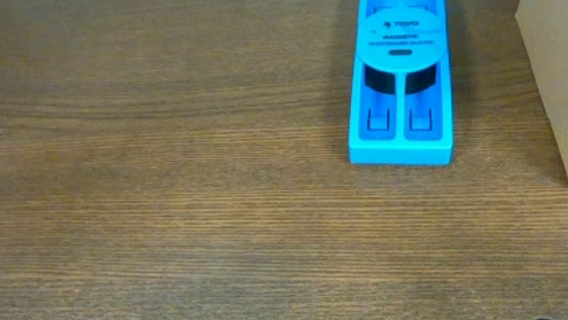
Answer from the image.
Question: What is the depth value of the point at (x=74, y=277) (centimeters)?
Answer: Measured from the camera, the point at (x=74, y=277) is 23.3 centimeters away.

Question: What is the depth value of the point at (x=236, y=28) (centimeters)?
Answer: Measured from the camera, the point at (x=236, y=28) is 32.7 centimeters away.

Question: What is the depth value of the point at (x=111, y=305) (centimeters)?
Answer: Measured from the camera, the point at (x=111, y=305) is 21.9 centimeters away.

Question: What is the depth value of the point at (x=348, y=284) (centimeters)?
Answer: Measured from the camera, the point at (x=348, y=284) is 20.0 centimeters away.

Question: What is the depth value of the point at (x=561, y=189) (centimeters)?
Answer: Measured from the camera, the point at (x=561, y=189) is 20.5 centimeters away.

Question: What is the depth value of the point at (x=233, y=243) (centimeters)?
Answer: Measured from the camera, the point at (x=233, y=243) is 22.6 centimeters away.

